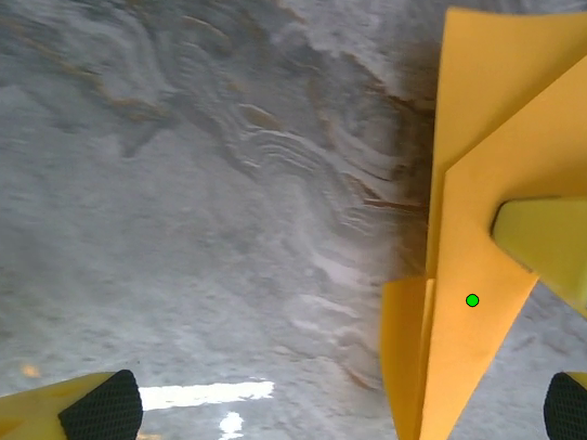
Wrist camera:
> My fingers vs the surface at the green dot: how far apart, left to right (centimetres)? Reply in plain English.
Maybe 4.8 cm right.
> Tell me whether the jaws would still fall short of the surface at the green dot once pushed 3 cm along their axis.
Yes.
